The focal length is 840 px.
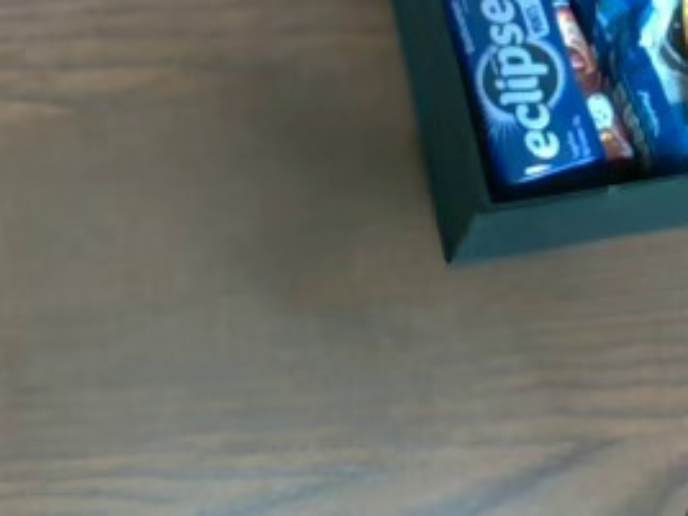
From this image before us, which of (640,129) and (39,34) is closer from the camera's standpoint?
(640,129)

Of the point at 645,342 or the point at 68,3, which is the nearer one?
the point at 645,342

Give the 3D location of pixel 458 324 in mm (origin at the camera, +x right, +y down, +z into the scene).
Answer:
(47, 28, 356)

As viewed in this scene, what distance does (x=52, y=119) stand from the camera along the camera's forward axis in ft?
1.238

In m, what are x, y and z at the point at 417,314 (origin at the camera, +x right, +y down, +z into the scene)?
(0.030, 0.024, 0.357)

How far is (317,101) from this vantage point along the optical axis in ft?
1.244

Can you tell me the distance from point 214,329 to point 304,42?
0.139 metres

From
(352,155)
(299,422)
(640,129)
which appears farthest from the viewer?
(352,155)

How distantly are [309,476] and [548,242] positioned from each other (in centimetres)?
13.7

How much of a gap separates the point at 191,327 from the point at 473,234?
5.00 inches

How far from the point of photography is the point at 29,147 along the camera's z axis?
374 millimetres

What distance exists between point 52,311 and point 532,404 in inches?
8.17

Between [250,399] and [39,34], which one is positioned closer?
[250,399]

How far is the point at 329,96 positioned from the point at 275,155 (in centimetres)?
3.7

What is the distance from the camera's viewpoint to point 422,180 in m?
0.370

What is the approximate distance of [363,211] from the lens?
367mm

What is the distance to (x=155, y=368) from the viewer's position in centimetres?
35.1

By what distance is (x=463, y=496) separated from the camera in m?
0.340

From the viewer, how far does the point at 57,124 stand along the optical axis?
37.7 centimetres

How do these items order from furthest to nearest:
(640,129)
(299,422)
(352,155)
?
(352,155)
(299,422)
(640,129)

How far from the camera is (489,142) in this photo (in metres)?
0.305

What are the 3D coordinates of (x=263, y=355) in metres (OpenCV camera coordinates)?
(-0.035, 0.041, 0.353)

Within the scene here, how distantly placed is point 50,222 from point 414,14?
18.3cm
